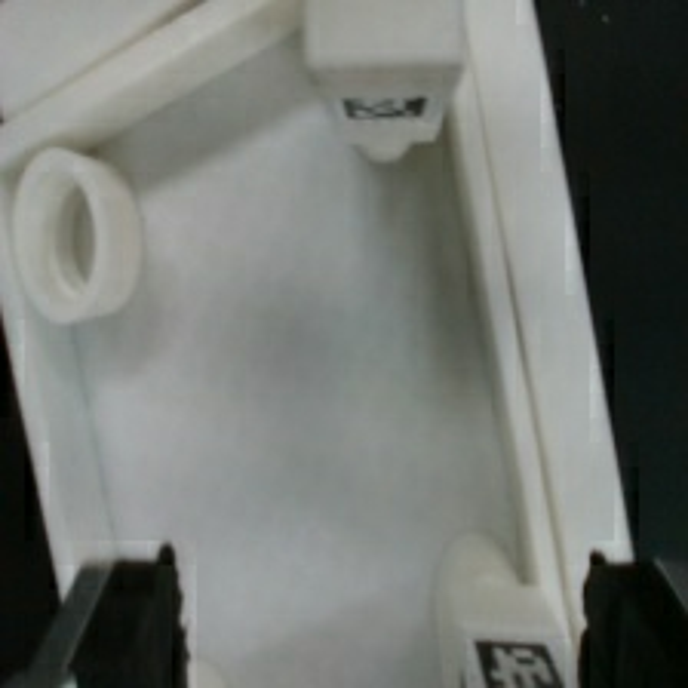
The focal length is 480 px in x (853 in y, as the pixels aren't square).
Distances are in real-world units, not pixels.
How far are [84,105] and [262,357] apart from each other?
7.6 centimetres

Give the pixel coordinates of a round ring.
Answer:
[78,241]

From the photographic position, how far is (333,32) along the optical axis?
0.301 ft

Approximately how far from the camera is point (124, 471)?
0.191 meters

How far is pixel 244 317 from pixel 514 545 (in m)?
0.111

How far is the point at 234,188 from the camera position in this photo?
7.13 inches

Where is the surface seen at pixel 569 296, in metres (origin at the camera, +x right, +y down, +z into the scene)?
(0.068, -0.007, 0.150)

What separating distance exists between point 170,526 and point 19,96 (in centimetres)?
10.0

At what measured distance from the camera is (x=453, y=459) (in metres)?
0.180

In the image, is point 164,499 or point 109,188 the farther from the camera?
point 164,499

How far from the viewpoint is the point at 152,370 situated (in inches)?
7.39

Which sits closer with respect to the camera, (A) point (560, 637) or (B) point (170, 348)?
(A) point (560, 637)

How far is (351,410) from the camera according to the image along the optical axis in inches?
7.18

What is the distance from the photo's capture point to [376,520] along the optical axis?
18.4 centimetres

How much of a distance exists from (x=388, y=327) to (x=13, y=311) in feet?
0.429

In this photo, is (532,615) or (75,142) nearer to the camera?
(532,615)

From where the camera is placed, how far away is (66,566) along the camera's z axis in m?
0.170

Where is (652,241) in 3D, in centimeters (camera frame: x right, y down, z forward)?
(10.8, -2.0, 17.4)
